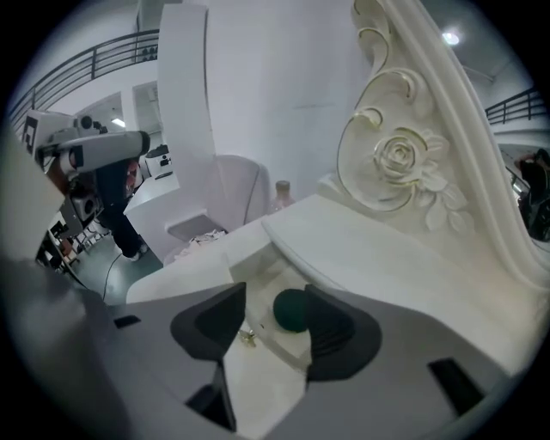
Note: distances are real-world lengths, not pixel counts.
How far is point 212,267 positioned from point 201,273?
0.02 metres

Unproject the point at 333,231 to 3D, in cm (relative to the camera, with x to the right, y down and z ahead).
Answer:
(7.4, 1.4, 15.6)

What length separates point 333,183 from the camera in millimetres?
199

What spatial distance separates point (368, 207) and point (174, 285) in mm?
351

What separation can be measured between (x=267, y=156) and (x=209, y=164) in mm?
500

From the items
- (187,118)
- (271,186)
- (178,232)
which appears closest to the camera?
(271,186)

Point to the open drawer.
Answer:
[275, 347]

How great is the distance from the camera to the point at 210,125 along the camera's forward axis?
57.6 cm

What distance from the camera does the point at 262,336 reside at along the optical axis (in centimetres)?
13.0

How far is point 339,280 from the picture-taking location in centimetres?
10.2

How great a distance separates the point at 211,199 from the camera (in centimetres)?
71.9

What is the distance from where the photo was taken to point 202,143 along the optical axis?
0.60 meters

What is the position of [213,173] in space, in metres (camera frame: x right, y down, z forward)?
(-0.351, -0.270, 0.664)

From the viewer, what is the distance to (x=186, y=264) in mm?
227

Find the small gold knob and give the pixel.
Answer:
(247, 338)

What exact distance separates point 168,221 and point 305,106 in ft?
2.83

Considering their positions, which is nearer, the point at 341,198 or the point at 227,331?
the point at 227,331

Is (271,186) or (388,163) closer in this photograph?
(388,163)

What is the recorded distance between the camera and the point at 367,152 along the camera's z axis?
0.14 meters
